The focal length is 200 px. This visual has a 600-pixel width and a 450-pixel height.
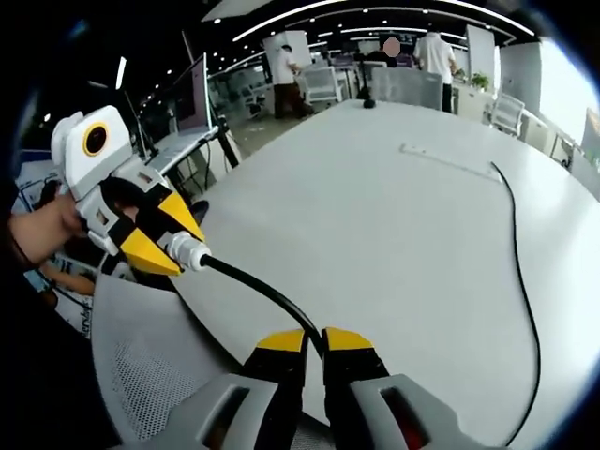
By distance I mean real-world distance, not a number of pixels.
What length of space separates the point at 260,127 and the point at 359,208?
3544 millimetres

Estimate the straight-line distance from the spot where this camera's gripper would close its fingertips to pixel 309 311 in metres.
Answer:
0.12

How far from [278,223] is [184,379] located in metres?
0.30

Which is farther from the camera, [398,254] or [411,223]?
[411,223]

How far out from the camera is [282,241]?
1.081 ft

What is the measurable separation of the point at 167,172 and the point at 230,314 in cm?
39.6

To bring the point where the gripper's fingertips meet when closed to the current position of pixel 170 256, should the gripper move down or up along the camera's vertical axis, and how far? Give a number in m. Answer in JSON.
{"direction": "up", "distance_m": 0.047}

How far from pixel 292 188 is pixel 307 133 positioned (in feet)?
1.11

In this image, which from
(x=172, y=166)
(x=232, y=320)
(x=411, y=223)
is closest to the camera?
(x=232, y=320)

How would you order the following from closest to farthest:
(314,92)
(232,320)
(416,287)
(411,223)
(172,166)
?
1. (416,287)
2. (232,320)
3. (411,223)
4. (172,166)
5. (314,92)

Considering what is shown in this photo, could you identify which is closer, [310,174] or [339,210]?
[339,210]

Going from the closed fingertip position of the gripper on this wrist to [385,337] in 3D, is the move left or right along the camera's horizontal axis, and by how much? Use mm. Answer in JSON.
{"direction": "right", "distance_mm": 86}

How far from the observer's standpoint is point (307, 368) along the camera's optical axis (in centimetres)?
19.0

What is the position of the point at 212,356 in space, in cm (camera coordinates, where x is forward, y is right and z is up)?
(22.1, -13.9, -17.9)

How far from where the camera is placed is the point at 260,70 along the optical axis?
3.66 meters

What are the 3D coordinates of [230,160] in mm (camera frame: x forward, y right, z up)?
(698, -306, 282)

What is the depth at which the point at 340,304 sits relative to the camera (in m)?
0.24

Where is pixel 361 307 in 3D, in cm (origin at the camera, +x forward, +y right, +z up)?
(22.9, 6.6, -9.3)

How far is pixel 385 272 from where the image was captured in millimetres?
252

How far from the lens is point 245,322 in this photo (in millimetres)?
245

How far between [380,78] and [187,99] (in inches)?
39.79

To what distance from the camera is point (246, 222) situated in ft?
1.26

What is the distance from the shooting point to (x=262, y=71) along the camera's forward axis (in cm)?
368.9

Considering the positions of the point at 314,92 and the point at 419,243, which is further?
the point at 314,92

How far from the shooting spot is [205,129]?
45.2 cm

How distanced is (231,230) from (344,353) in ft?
1.17

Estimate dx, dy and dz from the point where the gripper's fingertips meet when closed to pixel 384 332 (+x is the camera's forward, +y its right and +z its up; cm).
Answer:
(7.4, 8.6, -5.5)
